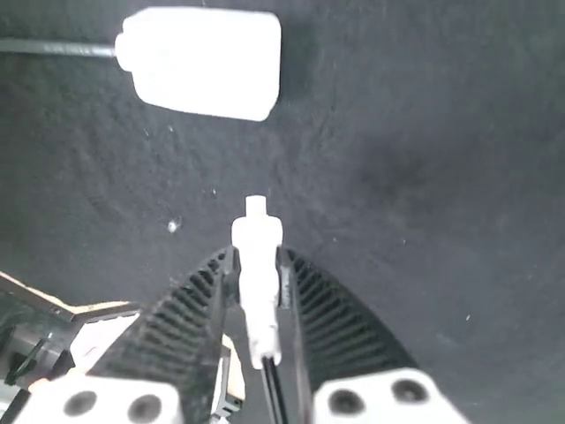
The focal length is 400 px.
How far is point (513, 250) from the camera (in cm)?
17.9
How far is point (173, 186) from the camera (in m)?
0.186
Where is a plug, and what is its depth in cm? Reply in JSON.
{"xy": [257, 233], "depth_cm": 13.1}
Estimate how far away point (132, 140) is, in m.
0.174
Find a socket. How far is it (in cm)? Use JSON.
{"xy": [201, 62], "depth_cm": 13.3}
